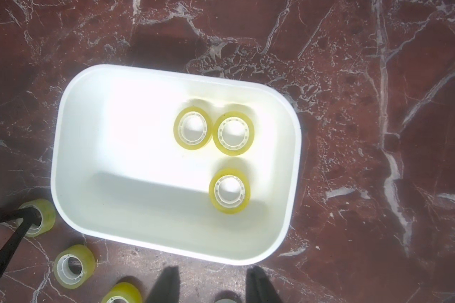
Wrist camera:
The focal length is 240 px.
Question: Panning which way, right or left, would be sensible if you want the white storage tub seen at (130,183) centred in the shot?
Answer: Left.

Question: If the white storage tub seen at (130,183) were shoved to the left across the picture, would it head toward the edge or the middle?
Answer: The edge.

